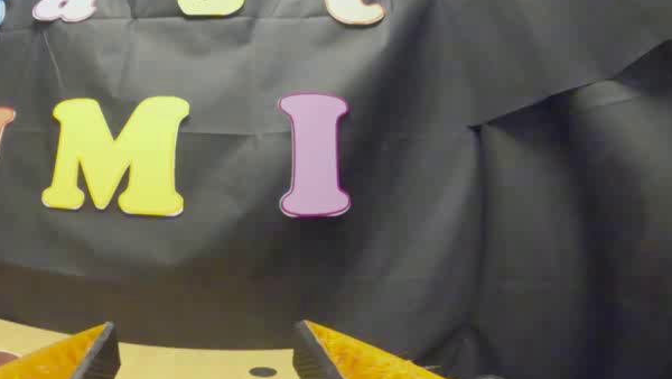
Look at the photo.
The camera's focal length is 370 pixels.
In the comparison between pixel [167, 114] and pixel [232, 11], the closer to the camera is pixel [167, 114].
Weighing pixel [329, 101] against pixel [129, 305] for camera distance, the nearer is pixel [129, 305].
The depth of pixel [230, 10] is 859 mm.
The depth of pixel [315, 151] is 765 mm.
Pixel [287, 92] appears at a camera distance of 808 mm.
The real-world distance between pixel [287, 92] and pixel [167, 114] is approximately 288 mm.
